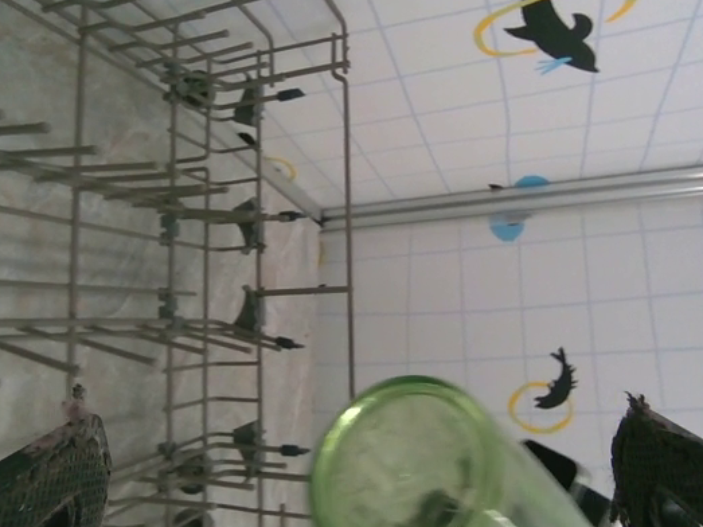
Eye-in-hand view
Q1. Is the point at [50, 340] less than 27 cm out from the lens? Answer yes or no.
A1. No.

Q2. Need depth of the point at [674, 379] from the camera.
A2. 65.1 cm.

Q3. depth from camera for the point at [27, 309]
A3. 32.5 cm.

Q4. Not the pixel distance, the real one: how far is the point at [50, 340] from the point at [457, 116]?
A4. 44.8 cm.

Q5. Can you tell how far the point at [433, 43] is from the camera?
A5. 46.7 cm.

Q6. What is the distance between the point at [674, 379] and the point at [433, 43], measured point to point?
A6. 50.9 cm.

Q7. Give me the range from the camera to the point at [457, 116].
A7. 58.0 cm.

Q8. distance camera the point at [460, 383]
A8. 73.7 cm.

